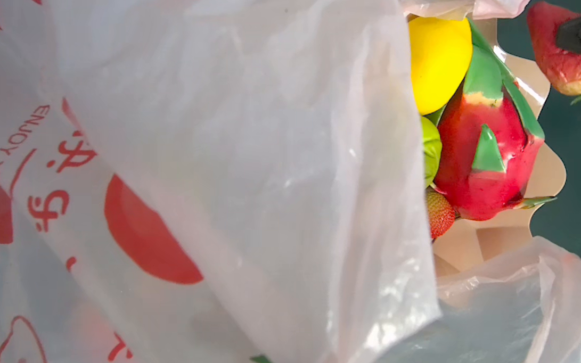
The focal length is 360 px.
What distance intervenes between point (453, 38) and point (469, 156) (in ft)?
0.291

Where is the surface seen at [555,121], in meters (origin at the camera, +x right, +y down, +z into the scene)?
(0.348, -0.074, 0.450)

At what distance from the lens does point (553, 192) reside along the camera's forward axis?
0.345 m

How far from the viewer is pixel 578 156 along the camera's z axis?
0.464 m

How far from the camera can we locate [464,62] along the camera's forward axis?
0.276m

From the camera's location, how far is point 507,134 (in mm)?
281

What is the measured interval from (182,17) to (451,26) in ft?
0.778

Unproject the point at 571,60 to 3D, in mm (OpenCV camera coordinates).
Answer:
(193, -77, 234)

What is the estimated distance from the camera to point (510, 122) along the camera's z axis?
0.929ft

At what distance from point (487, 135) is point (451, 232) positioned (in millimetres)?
91

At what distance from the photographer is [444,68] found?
26.7 cm

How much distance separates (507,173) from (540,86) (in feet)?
0.400

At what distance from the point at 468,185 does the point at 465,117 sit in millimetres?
53

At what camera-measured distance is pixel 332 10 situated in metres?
0.094

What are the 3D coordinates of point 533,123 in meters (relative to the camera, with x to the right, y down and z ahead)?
(0.203, -0.045, 0.288)

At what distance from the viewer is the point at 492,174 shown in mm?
285

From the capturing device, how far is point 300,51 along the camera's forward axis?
86 millimetres
